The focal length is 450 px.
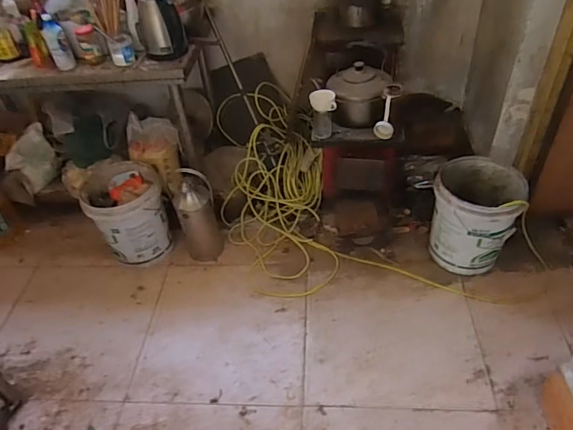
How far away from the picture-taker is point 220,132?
242.4cm

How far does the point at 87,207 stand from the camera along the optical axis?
1.842 metres

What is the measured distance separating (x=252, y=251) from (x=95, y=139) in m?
0.957

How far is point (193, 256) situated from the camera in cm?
210.4

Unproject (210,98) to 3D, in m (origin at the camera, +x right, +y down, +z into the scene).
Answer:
(-0.406, -0.617, 2.396)

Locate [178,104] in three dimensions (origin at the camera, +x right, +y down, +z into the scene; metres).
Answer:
(-0.440, -0.450, 1.833)

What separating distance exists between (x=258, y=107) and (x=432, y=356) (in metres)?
1.339

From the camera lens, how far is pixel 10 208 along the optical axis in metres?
2.332

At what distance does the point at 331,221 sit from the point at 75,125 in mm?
1329

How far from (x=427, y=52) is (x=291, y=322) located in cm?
143.1

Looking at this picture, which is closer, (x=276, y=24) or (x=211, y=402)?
(x=211, y=402)

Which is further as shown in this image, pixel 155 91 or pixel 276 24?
pixel 155 91

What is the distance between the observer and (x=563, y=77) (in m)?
1.610

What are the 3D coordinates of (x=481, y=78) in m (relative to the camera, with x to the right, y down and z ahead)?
(0.882, -0.616, 2.032)

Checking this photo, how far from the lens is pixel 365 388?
5.022 feet

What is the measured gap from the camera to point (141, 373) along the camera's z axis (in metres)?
1.651

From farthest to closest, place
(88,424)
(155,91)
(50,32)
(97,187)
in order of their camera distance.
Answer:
(155,91) > (97,187) > (50,32) > (88,424)

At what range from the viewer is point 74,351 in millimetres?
1754

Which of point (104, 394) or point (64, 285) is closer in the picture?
point (104, 394)

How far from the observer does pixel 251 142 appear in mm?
2162

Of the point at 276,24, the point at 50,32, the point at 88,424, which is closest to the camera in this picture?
the point at 88,424

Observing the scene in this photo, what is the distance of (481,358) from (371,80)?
3.545 feet

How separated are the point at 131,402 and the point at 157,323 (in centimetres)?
32.8
